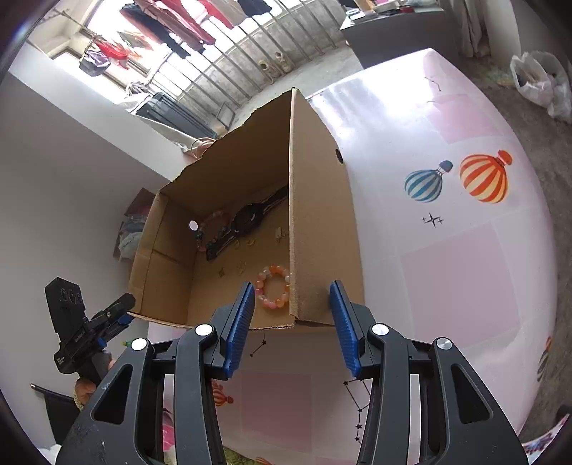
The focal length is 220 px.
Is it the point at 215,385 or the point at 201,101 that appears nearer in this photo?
the point at 215,385

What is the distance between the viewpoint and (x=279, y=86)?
5.382ft

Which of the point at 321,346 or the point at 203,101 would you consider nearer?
the point at 321,346

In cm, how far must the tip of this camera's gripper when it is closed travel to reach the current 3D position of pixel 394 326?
9.9

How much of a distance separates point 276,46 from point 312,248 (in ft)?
7.129

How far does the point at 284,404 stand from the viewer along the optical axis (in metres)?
0.180

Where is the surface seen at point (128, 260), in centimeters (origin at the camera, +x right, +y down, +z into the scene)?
(-110.5, 16.8, 117.0)

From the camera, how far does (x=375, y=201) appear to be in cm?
21.8

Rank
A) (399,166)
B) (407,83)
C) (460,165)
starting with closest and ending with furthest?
(460,165)
(399,166)
(407,83)

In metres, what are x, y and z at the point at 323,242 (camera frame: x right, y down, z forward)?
(0.020, 0.005, 0.142)

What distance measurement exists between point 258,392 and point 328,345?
10.5cm

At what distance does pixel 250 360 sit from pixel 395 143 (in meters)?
0.310

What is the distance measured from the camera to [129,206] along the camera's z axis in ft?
3.704

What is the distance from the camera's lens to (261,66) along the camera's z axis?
1620mm

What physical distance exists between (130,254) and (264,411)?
119.3 cm

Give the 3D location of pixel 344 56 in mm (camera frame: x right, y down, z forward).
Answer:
(417, -1442, 1301)

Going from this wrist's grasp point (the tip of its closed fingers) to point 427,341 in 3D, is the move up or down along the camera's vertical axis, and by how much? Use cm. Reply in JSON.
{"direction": "down", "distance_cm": 4.9}

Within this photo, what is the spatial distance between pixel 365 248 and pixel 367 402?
0.146 metres

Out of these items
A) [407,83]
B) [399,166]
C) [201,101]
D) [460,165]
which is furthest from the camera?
[201,101]

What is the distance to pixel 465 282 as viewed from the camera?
138 millimetres

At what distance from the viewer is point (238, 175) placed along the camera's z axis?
0.305 m

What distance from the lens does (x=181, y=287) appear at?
32.2 cm

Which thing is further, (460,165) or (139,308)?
(139,308)

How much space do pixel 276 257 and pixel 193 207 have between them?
8.03 inches

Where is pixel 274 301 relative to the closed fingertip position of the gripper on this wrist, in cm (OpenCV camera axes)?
(-2.1, 3.6, 10.6)

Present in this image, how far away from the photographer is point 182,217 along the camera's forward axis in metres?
0.355

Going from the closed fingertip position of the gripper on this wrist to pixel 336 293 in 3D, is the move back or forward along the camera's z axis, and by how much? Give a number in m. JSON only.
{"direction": "back", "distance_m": 0.022}
